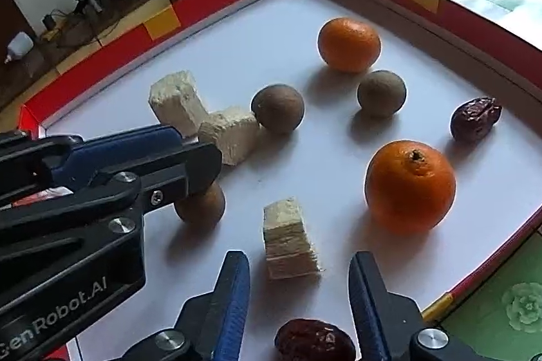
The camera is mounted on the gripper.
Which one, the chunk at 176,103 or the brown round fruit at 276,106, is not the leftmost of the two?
The brown round fruit
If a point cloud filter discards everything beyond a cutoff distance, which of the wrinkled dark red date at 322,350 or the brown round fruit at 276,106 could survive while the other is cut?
The wrinkled dark red date
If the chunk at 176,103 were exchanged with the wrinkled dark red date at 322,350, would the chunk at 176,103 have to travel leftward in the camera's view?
No
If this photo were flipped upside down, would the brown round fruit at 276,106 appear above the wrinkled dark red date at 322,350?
No
